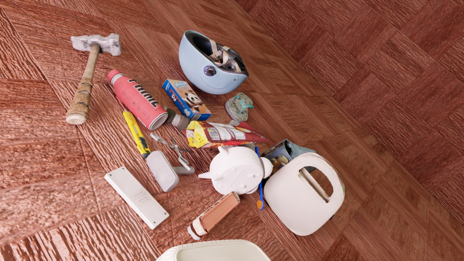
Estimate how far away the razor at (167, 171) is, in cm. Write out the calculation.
Opposite edges: (152, 151), (177, 184)
Actual size parallel to the image plane ≈ 9.2 cm
Size in pixels = √((177 − 152)² + (184 − 151)²) = 41 px
Focal length ≈ 330 px
Depth = focal length × actual size / size in pixels = 330 × 9.2 / 41 = 74.0 cm
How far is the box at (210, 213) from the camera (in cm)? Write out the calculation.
Opposite edges: (190, 235), (237, 194)
Actual size parallel to the image plane ≈ 13.5 cm
Size in pixels = √((237 − 190)² + (235 − 194)²) = 62 px
Depth = focal length × actual size / size in pixels = 330 × 13.5 / 62 = 71.9 cm
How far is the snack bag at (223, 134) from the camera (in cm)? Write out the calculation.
Opposite edges: (186, 140), (270, 140)
Actual size parallel to the image plane ≈ 20.7 cm
Size in pixels = 270 − 186 = 84 px
Depth = focal length × actual size / size in pixels = 330 × 20.7 / 84 = 81.3 cm
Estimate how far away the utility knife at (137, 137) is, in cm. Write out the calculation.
Opposite edges: (125, 110), (147, 157)
Actual size parallel to the image plane ≈ 11.8 cm
Size in pixels = √((147 − 125)² + (157 − 110)²) = 52 px
Depth = focal length × actual size / size in pixels = 330 × 11.8 / 52 = 74.9 cm
